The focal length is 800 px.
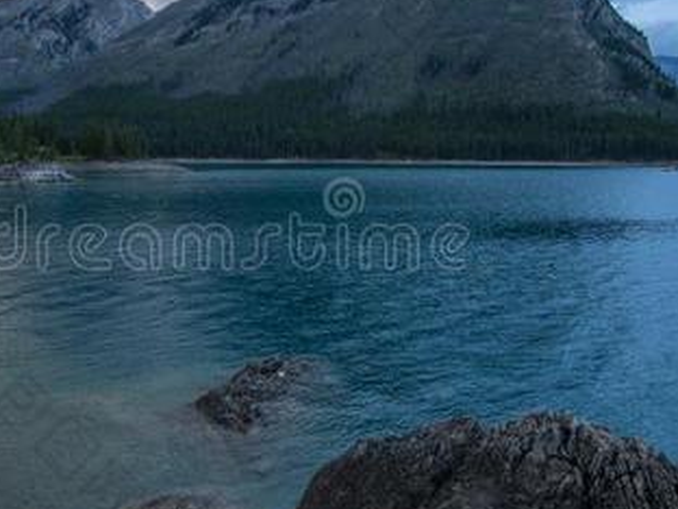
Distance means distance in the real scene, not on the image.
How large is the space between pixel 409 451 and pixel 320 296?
1456 inches

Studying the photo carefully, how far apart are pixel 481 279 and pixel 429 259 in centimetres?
984

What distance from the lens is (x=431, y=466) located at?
20667 mm

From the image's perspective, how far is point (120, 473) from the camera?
25996mm

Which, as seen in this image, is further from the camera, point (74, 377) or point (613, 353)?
point (613, 353)

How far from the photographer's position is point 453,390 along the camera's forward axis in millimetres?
37379

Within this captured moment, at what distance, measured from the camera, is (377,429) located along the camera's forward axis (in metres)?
31.4

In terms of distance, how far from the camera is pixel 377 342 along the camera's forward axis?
45.3 metres

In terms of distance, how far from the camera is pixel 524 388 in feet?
126

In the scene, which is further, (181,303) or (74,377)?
(181,303)

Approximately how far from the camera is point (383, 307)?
5455cm

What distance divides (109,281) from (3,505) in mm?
37113

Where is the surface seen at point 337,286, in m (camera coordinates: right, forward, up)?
(-0.22, 62.10, -2.40)

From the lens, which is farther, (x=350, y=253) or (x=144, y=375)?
(x=350, y=253)

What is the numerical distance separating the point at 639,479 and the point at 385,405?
16.0 metres

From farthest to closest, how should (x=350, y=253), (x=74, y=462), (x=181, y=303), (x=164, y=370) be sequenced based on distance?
(x=350, y=253)
(x=181, y=303)
(x=164, y=370)
(x=74, y=462)

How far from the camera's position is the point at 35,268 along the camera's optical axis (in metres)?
63.3

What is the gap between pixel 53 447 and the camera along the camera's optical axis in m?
27.9

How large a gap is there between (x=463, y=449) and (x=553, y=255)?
2515 inches

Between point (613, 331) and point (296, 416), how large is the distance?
2632 cm

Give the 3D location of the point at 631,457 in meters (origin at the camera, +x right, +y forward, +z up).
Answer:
(6.58, 19.73, -4.63)

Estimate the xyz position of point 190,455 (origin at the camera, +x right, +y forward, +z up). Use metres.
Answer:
(-5.22, 27.86, -7.01)

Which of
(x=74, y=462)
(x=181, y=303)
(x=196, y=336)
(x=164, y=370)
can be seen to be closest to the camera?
(x=74, y=462)
